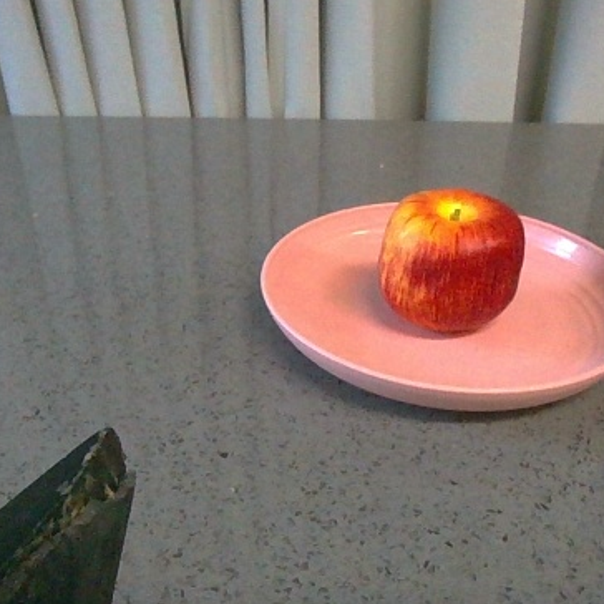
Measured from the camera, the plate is 33.0 cm away.
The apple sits 29.9 cm from the camera.
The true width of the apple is 6.6 cm.
